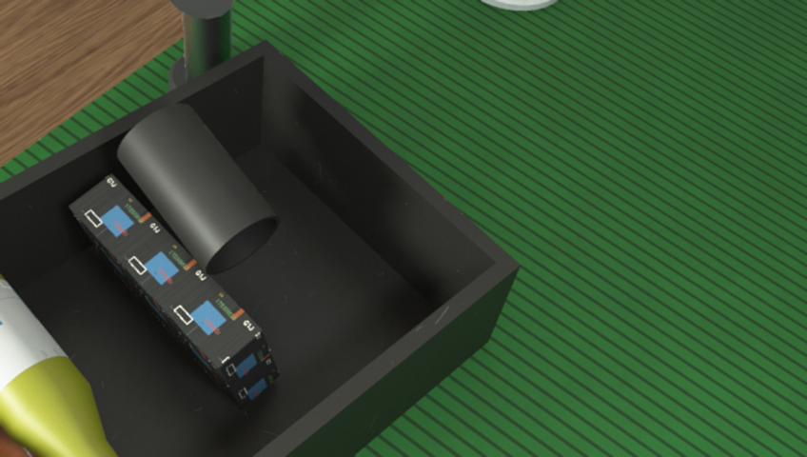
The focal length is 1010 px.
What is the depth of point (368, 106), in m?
1.00
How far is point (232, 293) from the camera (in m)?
0.85
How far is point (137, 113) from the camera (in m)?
0.80
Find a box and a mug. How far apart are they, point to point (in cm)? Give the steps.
Box: pixel (177, 290), depth ~ 73.0 cm
Mug: pixel (197, 188), depth ~ 71.0 cm
Difference in the image plane ~ 7.6 cm
Depth difference = 73.0 - 71.0 = 2.0 cm
Straight-line distance = sqrt(difference in the image plane**2 + depth difference**2) = sqrt(7.6**2 + 2.0**2) = 7.9 cm
